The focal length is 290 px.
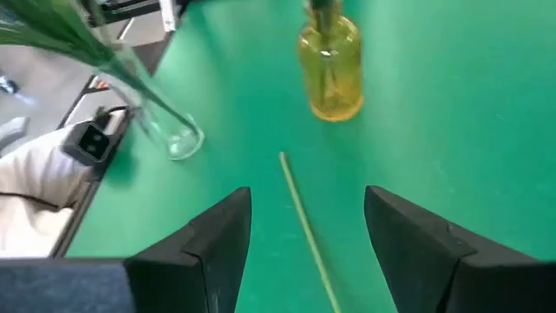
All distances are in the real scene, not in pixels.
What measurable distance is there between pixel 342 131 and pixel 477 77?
0.532 feet

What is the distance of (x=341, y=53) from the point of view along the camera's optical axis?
0.270 m

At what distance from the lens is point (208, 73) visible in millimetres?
464

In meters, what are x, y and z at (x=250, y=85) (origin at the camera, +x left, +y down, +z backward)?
(0.041, -0.104, -0.418)

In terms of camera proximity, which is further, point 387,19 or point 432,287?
point 387,19

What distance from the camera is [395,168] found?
28.3 cm

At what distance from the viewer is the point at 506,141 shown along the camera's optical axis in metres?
0.268

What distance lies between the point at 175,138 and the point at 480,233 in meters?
0.342

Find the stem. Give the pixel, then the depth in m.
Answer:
(303, 221), 0.276 m

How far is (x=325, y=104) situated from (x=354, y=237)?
0.147 meters

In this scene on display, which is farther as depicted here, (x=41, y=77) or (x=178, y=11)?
(x=41, y=77)

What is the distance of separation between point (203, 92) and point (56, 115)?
2.374 m

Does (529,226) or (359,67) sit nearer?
(529,226)

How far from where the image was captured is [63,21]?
0.220 metres

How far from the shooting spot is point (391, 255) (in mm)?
85

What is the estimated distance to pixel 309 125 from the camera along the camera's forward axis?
0.344m

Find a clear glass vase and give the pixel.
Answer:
[168,129]

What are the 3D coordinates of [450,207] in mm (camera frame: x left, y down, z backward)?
(-150, 45, -247)

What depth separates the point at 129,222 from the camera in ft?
1.105
